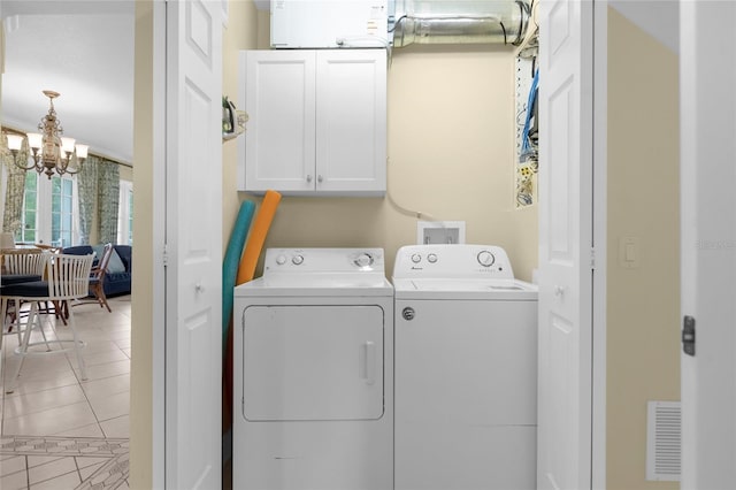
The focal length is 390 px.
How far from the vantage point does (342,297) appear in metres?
1.64

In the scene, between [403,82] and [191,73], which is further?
[403,82]

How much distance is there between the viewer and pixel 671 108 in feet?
4.49

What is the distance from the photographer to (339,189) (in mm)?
2078

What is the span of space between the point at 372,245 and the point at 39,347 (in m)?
3.39

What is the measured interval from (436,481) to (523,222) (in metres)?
1.35

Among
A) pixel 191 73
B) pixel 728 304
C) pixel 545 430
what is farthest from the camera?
pixel 545 430

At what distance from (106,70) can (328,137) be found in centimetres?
292

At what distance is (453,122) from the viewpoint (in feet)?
7.79

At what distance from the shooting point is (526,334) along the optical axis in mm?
1614

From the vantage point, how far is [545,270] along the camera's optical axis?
1.52 metres

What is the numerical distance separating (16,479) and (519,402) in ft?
7.38

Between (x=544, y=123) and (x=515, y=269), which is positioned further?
(x=515, y=269)

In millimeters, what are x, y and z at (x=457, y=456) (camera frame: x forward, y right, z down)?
(1625, 368, 872)

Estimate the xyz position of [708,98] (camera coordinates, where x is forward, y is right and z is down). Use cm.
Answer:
(60, 52, -22)

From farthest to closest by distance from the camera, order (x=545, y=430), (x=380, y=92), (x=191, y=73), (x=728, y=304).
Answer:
(x=380, y=92) → (x=545, y=430) → (x=191, y=73) → (x=728, y=304)

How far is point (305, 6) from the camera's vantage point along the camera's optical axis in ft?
6.94

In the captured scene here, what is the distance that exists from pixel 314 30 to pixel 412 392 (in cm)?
189

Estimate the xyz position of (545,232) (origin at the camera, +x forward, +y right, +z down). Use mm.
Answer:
(1521, 687, -47)

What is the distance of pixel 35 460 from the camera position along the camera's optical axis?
1.92 m

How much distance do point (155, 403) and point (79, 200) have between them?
265 inches

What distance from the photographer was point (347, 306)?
5.36ft
